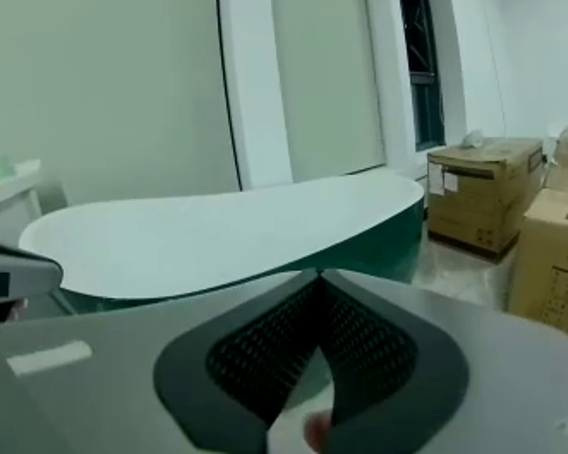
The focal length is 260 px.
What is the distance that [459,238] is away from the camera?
3.975 feet

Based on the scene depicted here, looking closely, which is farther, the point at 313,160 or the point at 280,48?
the point at 313,160

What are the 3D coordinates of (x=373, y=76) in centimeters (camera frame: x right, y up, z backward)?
(52.9, 88.8, -130.2)

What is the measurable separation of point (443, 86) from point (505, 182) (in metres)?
1.170

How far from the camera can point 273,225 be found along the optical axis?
3.550 feet

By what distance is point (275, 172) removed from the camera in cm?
113.0

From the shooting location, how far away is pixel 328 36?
43.77 inches

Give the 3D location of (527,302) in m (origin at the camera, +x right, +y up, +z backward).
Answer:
(0.786, -0.323, -0.681)

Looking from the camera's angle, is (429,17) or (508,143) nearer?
(508,143)

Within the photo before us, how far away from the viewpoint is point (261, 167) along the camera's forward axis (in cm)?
109.8

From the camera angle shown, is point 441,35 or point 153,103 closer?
point 153,103

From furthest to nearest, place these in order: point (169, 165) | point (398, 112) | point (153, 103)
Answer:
1. point (398, 112)
2. point (169, 165)
3. point (153, 103)

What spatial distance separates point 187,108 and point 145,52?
0.308m

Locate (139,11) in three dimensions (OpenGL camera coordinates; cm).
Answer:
(-66.4, 84.0, -79.1)

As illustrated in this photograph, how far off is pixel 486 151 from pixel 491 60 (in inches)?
53.92

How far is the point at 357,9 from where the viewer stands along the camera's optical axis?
110.9 centimetres

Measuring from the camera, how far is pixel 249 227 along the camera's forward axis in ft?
3.435

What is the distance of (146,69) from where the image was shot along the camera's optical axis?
0.905 metres

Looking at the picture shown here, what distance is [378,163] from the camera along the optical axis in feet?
4.974

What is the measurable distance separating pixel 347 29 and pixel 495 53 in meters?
1.624

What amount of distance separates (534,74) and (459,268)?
227.4 cm

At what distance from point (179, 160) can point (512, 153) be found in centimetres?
155.0

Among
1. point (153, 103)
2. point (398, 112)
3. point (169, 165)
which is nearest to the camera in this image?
point (153, 103)
